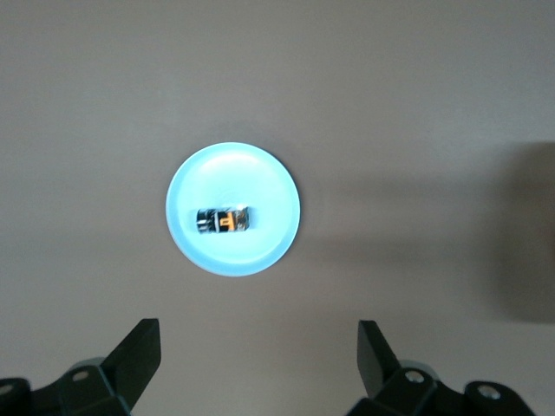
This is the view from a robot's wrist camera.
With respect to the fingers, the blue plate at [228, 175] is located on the left.
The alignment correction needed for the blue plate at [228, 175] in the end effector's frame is 0.062 meters left and 0.086 meters up.
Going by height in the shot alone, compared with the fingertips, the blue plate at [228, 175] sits higher.
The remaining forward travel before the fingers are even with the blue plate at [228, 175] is 0.313 meters.
